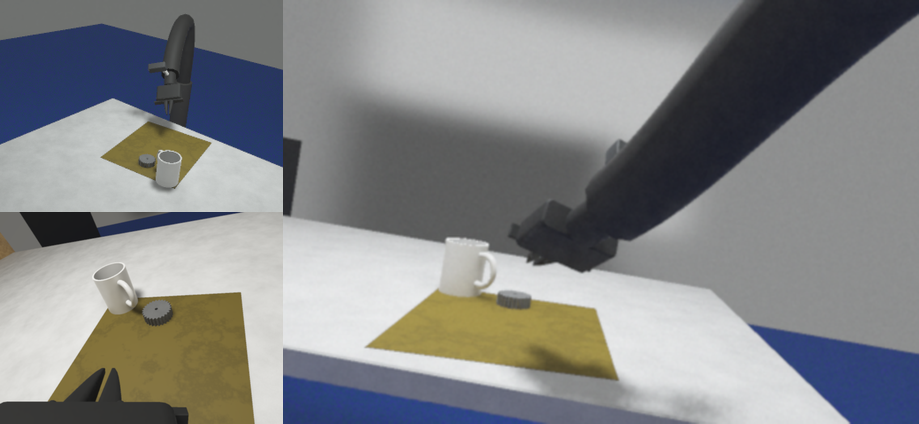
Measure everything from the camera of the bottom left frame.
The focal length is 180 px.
Prompt: Depth estimate for the mug @ <114, 288>, please. [cm]
Response: roughly 33.3 centimeters

Prompt: What's the front-to-back distance from the point at <60, 392> to the point at <166, 235>, relative to the camera? [cm]
Response: roughly 36.8 centimeters

Prompt: So which is further, the point at <14, 299> or the gear @ <157, 313>?
Response: the point at <14, 299>

Prompt: If I drew a straight line from the point at <166, 235> to the gear @ <157, 313>, how long would it be? [cm]
Response: roughly 43.4 centimeters

Prompt: Which is the closer of the two, the point at <30, 367> or the point at <178, 362>?
Response: the point at <178, 362>

Prompt: which of the point at <166, 387> and the point at <107, 327> does the camera see from farther away
Response: the point at <107, 327>

